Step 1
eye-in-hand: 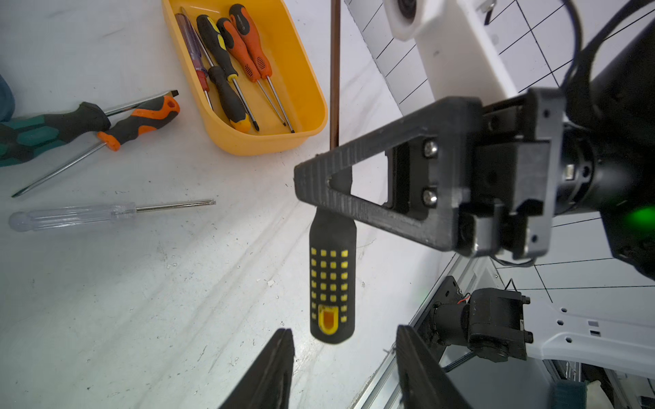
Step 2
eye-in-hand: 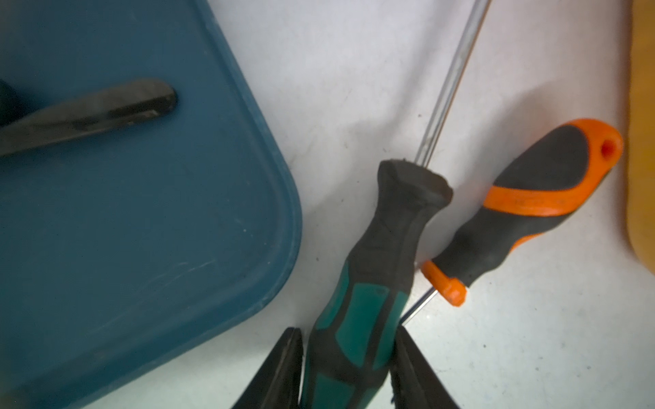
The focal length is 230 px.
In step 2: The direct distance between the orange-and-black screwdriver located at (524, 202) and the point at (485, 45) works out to 5.5 centimeters.
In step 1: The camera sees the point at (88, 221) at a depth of 20.7 centimeters.
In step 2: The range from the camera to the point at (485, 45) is 8.4 centimeters.
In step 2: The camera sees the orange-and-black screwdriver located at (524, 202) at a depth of 7.9 centimeters.
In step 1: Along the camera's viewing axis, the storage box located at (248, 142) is 26.1 centimeters out.
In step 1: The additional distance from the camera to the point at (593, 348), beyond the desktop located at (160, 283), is 4.2 centimeters.
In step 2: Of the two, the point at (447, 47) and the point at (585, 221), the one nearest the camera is the point at (447, 47).
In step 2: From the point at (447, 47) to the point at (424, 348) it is 11.7 centimeters.
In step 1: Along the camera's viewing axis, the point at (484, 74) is 10.0 centimeters out.
